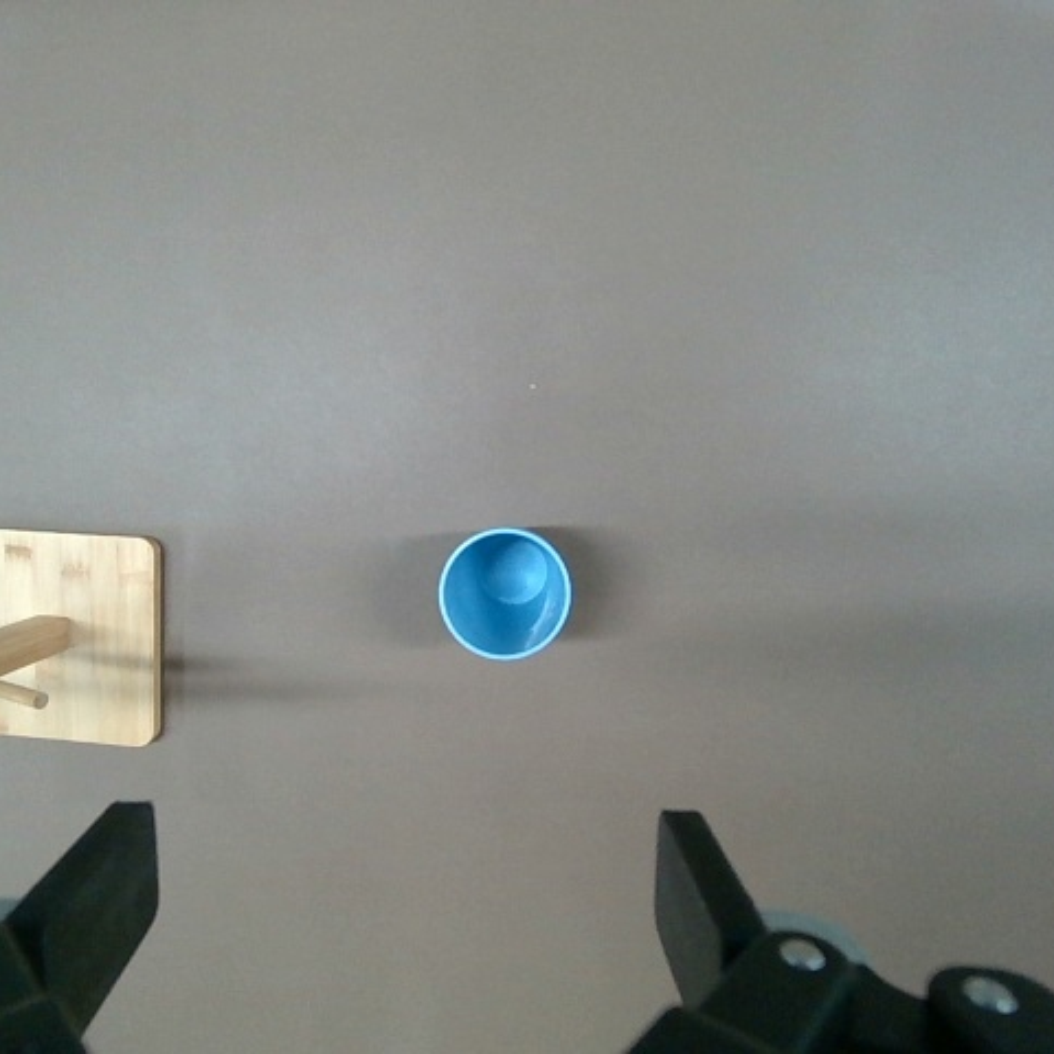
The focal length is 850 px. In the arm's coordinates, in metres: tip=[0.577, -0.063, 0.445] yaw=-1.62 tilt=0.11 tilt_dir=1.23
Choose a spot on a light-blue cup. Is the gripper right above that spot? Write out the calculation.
Light-blue cup: at (506, 582)
Spot straight below the gripper: (516, 587)
Offset right in the image ≈ -0.007 m
Offset up in the image ≈ 0.004 m
Image right, in the arm's axes = (cos(yaw), sin(yaw)) = (cos(-1.62), sin(-1.62)) = (-0.049, -0.999)
Image up, in the arm's axes = (-sin(yaw), cos(yaw)) = (0.999, -0.049)
Move = offset right * image right + offset up * image up = -0.007 * (-0.049, -0.999) + 0.004 * (0.999, -0.049) = (0.004, 0.007) m
Goal = tip + move = (0.577, -0.063) + (0.004, 0.007) = (0.581, -0.056) m
Length of the move = sqrt(0.004^2 + 0.007^2) = 0.008 m
Lined up (within 0.02 m)? 0.008 < 0.02, so yes
